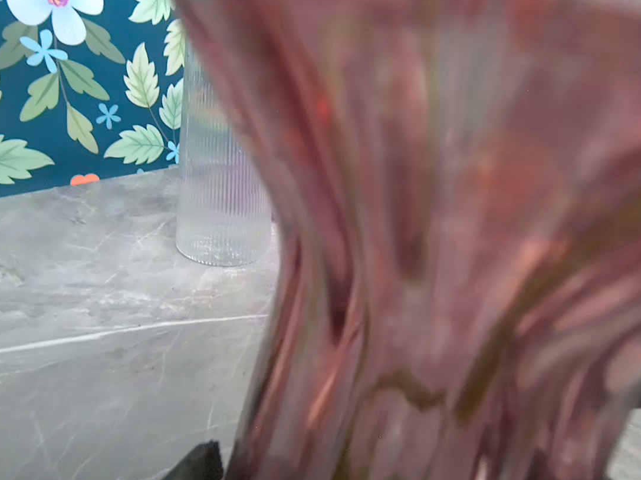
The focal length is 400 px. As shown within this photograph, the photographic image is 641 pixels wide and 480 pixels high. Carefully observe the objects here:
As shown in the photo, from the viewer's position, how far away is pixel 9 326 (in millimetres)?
296

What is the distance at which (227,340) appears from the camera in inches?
11.92

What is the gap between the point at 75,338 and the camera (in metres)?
0.293

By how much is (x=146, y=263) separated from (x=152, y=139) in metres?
0.271

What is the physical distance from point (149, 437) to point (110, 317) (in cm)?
10.9

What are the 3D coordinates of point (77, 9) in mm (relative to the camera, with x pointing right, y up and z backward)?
(-254, 233, -479)

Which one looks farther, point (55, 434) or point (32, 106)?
point (32, 106)

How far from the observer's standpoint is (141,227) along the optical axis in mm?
430

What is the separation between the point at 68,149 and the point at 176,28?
0.651ft

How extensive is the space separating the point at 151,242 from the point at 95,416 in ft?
0.632

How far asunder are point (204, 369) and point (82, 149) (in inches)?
14.56

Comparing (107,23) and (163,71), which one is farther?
(163,71)

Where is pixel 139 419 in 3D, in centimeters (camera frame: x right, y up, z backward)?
(-9.7, -9.4, -24.1)

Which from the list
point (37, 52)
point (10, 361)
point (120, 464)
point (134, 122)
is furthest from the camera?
point (134, 122)

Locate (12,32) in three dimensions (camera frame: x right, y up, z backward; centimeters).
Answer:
(-29.3, 19.1, -44.6)

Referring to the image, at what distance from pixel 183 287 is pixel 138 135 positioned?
0.303 meters

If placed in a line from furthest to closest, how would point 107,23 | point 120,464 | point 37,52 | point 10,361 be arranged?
point 107,23, point 37,52, point 10,361, point 120,464

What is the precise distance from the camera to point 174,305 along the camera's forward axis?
331 mm

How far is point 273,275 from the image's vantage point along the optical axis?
1.252ft

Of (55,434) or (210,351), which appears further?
(210,351)

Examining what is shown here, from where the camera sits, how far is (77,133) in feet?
1.701

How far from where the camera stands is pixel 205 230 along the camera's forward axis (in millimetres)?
375

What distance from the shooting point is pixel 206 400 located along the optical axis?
255 millimetres
